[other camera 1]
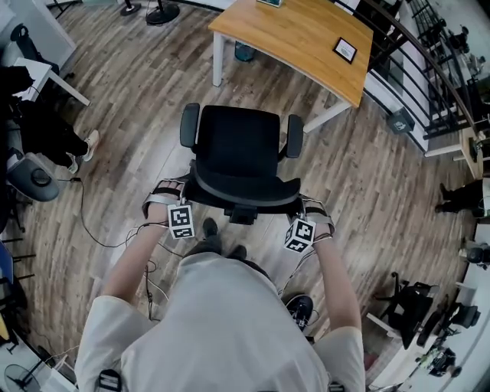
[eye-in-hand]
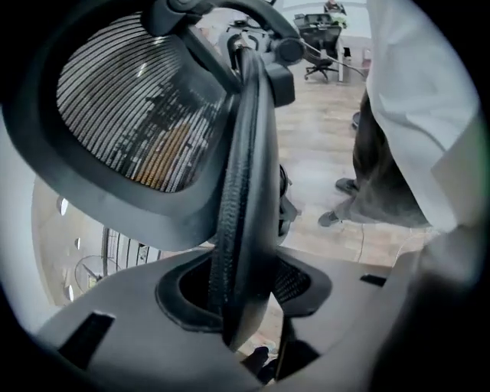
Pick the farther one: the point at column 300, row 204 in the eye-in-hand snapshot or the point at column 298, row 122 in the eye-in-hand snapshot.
The point at column 298, row 122 in the eye-in-hand snapshot
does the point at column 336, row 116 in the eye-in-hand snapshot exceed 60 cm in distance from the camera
Yes
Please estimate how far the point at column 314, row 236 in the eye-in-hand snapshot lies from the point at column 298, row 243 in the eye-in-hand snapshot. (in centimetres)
Roughly 14.1 cm
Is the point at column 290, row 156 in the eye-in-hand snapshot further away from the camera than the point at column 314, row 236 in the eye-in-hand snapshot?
Yes
